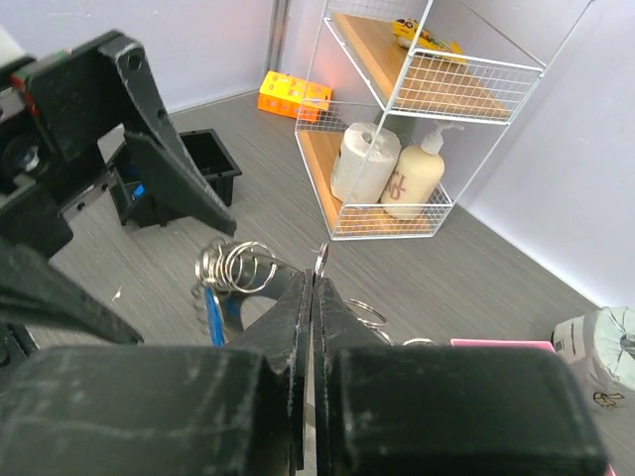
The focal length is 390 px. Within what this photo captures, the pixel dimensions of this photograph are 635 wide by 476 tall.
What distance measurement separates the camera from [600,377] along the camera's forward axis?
46.9 cm

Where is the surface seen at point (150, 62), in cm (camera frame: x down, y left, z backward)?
(-34.2, 33.0, -75.4)

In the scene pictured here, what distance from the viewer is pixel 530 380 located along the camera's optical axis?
0.033 metres

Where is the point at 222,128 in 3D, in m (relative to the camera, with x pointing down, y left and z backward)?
(-0.219, 0.193, -0.779)

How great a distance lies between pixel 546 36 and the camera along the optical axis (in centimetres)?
58.6

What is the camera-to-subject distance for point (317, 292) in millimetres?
122

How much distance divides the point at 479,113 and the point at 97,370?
0.560 metres

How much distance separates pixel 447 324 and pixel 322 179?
0.334m

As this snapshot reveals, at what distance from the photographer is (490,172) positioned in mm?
736

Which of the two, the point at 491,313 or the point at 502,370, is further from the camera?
the point at 491,313

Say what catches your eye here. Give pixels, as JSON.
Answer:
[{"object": "keyring", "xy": [322, 260]}]

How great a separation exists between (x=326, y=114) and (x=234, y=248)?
0.749 metres

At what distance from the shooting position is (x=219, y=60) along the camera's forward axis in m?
0.867

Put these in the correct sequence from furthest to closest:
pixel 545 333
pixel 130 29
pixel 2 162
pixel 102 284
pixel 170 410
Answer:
pixel 130 29
pixel 545 333
pixel 102 284
pixel 2 162
pixel 170 410

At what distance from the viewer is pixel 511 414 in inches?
1.22

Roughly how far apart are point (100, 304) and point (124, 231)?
0.410m

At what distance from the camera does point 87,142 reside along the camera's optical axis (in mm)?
218

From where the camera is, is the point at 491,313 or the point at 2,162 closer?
the point at 2,162
